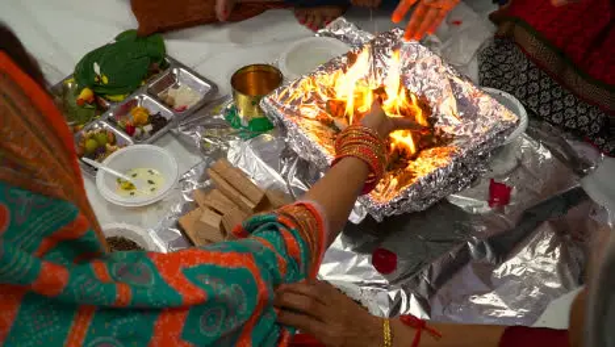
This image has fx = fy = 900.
* **the stainless steel compartment plate at <143, 104> distance from lens:** 1.5 meters.
* **the aluminum foil tray at <446, 113> distance from lens:** 1.3 meters.
* **the white bowl at <137, 162> distance from lens:** 1.4 meters.
* **the brass pot at <254, 88> distance from lens:** 1.4 meters.
* **pixel <344, 171> distance from lens:** 1.1 meters.
* **pixel <613, 193> distance from lens:** 1.3 meters.
